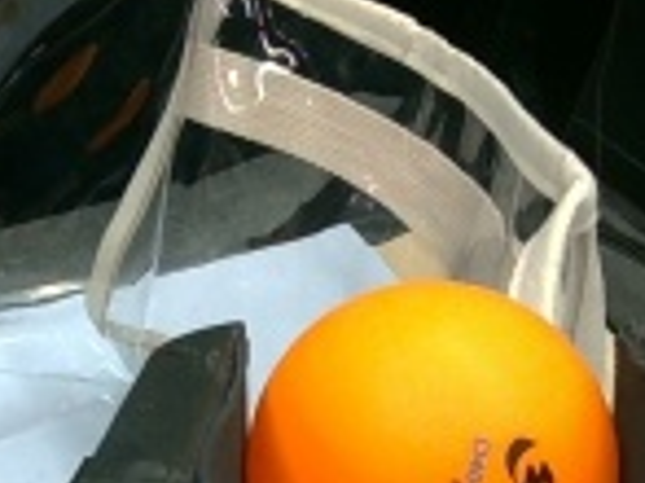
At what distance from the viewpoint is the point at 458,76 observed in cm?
26.1

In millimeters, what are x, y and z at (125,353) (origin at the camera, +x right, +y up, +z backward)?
(-81, -47, -395)

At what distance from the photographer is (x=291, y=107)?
31.8cm

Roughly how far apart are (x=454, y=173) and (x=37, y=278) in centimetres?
16.1

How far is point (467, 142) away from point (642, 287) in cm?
137.9

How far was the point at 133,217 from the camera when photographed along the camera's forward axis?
342mm

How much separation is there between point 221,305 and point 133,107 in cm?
14.4

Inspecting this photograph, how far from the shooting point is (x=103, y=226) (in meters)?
0.35

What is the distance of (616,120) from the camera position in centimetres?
157.2

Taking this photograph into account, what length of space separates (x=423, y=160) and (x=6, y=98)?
0.413 ft

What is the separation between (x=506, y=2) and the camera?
136.7cm

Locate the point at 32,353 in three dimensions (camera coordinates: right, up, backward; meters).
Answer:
(-0.124, -0.049, -0.410)

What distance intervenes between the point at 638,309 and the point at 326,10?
1.32 m

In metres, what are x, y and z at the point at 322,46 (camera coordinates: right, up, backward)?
(0.000, 0.060, -0.304)

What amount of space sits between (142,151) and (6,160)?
50 mm

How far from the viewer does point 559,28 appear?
141.0cm

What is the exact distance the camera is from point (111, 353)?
16.24 inches

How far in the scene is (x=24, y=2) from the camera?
0.28m

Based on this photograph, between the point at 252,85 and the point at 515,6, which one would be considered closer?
the point at 252,85
